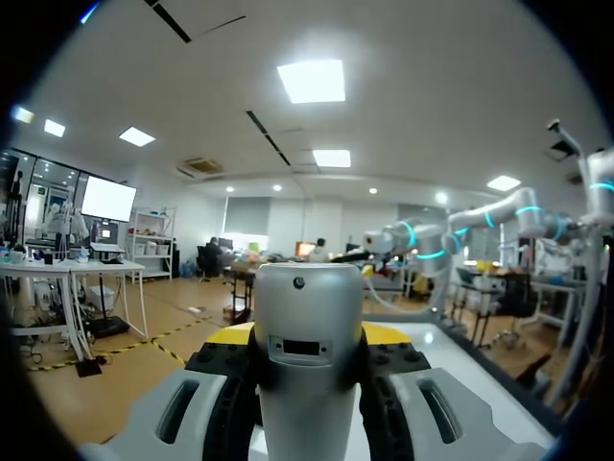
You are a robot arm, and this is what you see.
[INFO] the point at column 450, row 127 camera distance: 1.9 m.
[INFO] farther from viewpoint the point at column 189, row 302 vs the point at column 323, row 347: The point at column 189, row 302.
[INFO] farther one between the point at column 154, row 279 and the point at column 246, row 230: The point at column 246, row 230.
